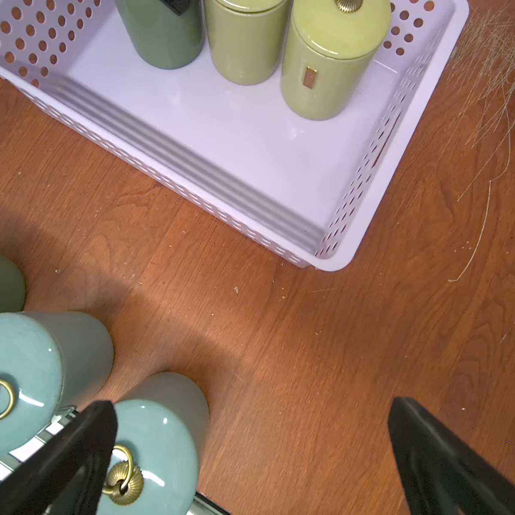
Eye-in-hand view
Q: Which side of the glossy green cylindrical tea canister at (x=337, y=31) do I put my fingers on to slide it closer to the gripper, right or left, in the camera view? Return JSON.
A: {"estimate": "right"}
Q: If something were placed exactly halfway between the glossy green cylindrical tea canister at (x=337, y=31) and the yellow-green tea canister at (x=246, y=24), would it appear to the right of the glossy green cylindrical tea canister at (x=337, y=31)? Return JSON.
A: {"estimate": "no"}
